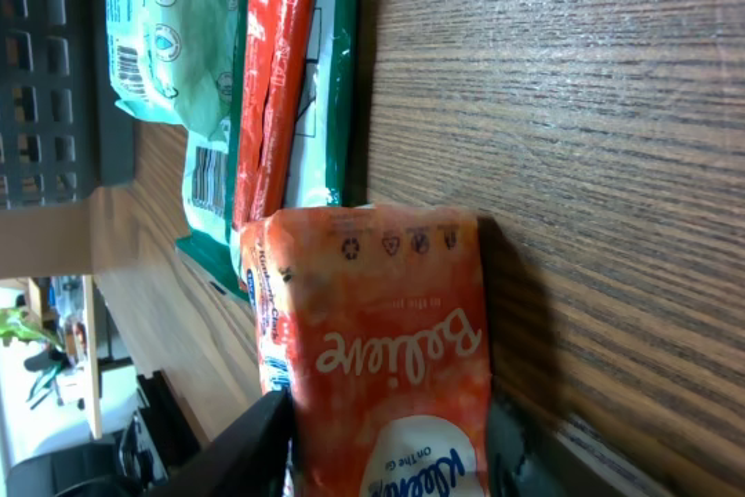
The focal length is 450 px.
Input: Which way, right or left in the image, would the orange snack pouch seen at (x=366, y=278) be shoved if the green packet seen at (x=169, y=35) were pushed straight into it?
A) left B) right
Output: B)
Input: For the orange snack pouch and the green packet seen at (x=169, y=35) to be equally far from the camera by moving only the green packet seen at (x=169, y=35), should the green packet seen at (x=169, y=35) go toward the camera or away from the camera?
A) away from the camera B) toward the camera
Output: B)
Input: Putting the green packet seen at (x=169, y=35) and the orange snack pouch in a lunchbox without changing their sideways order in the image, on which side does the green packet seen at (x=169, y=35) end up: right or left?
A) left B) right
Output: A)
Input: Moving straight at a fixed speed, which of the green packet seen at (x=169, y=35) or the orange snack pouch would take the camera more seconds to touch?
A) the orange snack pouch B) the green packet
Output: B)
